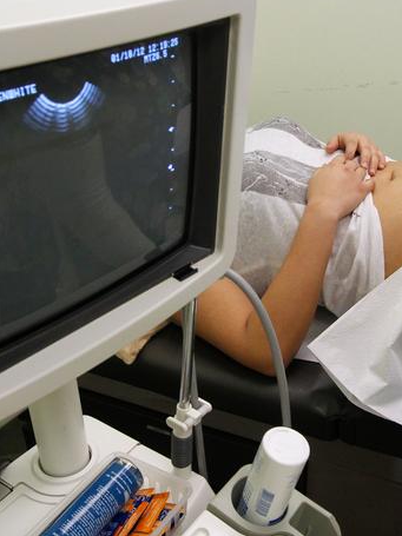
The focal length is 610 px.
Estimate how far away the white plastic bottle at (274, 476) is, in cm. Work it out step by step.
Endpoints: (292, 428), (253, 523)
Actual size ≈ 10.9 cm
Apparent size = √((292 - 253)² + (523 - 428)²) = 103 px
Distance from the camera = focal length × actual size / apparent size = 610 × 10.9 / 103 = 64.6 cm
